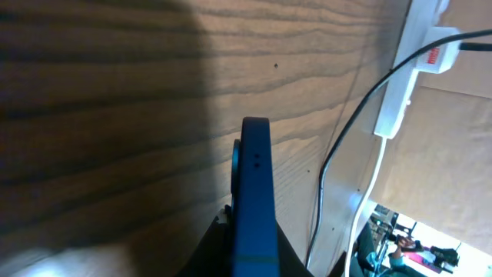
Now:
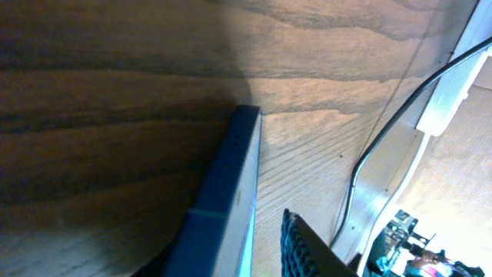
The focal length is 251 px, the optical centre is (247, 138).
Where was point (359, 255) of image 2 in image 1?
[344, 254]
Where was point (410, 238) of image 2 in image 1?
[394, 230]
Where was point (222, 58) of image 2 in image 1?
[209, 127]
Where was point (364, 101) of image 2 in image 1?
[319, 125]
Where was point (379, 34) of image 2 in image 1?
[321, 77]
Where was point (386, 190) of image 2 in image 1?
[358, 190]
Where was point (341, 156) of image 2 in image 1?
[309, 171]
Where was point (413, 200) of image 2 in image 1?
[388, 195]
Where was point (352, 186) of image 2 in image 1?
[324, 193]
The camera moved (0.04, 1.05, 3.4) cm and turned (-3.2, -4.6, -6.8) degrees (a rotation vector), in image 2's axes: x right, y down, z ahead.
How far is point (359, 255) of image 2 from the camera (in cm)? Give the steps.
Same point in image 1: (344, 254)
Lens distortion: small
With the camera's turn undone = (344, 254) rotated by (3.2, 4.6, 6.8) degrees = (351, 253)
Shift in x = 351 - 359 = -8 px, too small to triangulate
Estimated depth ≈ 52.0 cm
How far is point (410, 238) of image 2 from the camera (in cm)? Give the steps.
Same point in image 1: (394, 230)
Lens distortion: small
With the camera's turn undone = (394, 230) rotated by (3.2, 4.6, 6.8) degrees = (407, 237)
Shift in x = 407 - 410 = -3 px, too small to triangulate
Estimated depth ≈ 199.7 cm
